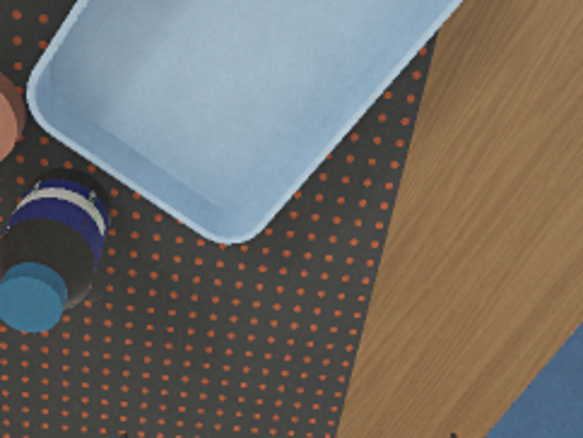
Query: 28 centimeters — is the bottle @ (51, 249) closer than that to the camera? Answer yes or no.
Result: no
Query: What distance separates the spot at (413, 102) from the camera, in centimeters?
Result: 43.7 centimeters, roughly.
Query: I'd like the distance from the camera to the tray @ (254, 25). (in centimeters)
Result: It's 41.2 centimeters away.
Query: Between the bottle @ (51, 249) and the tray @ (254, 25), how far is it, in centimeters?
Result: 14.7 centimeters
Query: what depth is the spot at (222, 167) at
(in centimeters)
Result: I'd estimate 44.4 centimeters.
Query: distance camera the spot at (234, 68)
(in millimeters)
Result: 421 millimeters from the camera.
